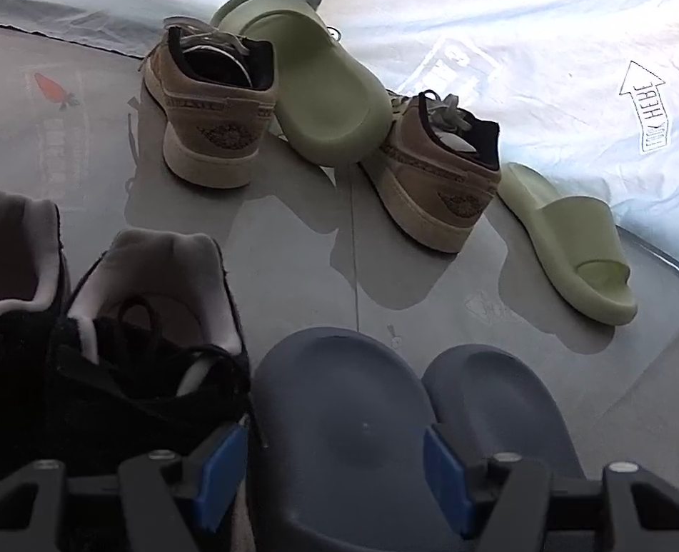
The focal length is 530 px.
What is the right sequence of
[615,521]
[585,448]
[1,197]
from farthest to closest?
1. [585,448]
2. [1,197]
3. [615,521]

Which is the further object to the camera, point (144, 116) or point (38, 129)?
point (144, 116)

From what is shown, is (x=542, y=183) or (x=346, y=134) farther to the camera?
(x=542, y=183)

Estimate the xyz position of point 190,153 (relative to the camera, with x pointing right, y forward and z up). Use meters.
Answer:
(-0.110, 0.378, 0.091)

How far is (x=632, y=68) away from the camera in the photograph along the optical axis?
56.1 cm

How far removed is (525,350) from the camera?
41.0cm

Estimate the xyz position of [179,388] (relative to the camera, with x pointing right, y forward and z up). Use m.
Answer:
(-0.051, 0.161, -0.035)

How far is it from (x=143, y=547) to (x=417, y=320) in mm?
329

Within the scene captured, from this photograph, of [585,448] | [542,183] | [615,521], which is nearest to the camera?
[615,521]

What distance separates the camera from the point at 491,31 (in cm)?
56.1

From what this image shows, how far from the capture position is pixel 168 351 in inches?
6.57

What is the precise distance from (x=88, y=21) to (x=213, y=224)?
37.4 cm

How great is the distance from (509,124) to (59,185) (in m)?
0.52

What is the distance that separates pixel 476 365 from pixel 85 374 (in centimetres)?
23.3

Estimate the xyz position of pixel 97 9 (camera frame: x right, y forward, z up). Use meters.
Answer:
(-0.290, 0.537, 0.325)

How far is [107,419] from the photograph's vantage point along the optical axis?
0.14 meters

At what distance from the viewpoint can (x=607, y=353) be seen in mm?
464

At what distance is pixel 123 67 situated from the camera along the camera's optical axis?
0.50 metres

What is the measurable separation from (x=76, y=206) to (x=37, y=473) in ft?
0.94

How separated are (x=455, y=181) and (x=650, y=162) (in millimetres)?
408

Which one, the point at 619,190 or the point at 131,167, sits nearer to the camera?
the point at 131,167

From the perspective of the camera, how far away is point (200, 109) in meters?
0.36

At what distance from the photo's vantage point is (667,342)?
54.0 centimetres
